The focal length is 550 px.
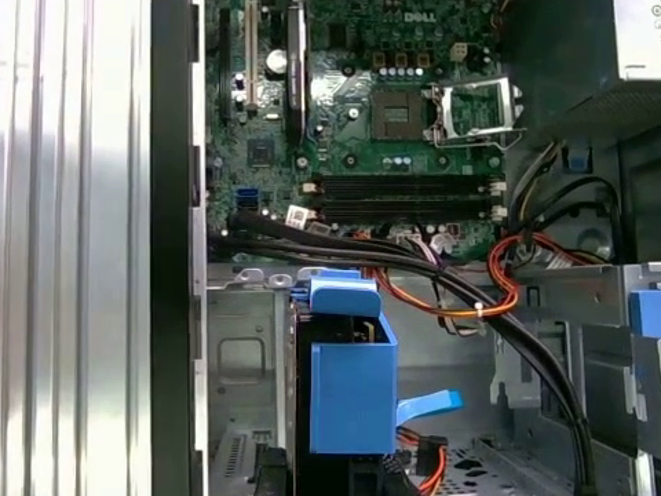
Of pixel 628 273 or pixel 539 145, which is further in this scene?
pixel 539 145

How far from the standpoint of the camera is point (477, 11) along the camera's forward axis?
1.508 feet

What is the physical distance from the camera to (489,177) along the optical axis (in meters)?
0.439

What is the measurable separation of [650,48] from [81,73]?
40.7 cm

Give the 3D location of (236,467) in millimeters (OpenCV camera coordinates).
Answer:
(-58, 136, 332)

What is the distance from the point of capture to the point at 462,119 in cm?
45.1

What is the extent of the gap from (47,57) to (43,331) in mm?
225

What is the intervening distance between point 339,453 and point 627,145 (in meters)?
0.440

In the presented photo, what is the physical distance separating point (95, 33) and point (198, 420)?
34.4 centimetres

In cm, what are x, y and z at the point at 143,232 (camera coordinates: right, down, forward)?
(-14.9, -1.3, 42.8)

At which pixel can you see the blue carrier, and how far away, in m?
(351,378), 0.121 m

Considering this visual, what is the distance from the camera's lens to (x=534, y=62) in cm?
41.1

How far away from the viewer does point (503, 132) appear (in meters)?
0.439

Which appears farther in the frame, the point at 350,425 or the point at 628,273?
the point at 628,273

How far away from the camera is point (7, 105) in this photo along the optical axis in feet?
1.406

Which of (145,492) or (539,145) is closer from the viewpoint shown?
(145,492)

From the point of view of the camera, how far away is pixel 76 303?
1.388 ft

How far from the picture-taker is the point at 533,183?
445 millimetres
